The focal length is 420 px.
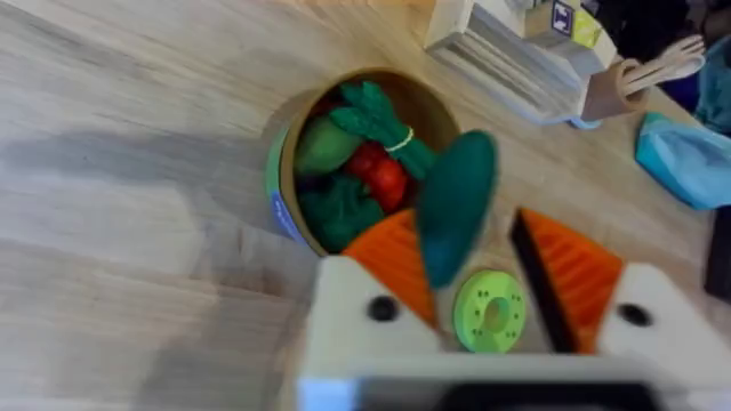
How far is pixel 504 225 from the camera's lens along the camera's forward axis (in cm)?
46.3

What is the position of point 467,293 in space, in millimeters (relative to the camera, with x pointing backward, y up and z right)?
(-417, -84, 106)

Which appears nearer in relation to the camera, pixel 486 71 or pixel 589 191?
pixel 486 71

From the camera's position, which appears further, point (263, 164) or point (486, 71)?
point (486, 71)

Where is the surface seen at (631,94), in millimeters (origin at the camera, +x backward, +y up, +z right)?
(-473, 132, 306)

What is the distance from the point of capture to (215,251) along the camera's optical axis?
316mm

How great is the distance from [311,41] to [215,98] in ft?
0.318

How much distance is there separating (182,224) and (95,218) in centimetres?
5.4

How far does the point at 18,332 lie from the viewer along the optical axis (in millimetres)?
260

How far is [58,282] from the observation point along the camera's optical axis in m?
0.270

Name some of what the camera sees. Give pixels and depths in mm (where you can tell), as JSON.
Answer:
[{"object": "bucket", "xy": [286, 187], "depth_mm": 244}, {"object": "vegetable", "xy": [454, 208]}]

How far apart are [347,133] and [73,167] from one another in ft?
0.596

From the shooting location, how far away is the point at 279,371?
0.340 meters

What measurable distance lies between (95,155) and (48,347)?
0.418 feet

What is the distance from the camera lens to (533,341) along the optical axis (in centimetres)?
48.9

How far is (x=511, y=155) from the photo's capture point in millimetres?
467

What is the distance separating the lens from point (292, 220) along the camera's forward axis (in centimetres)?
25.0
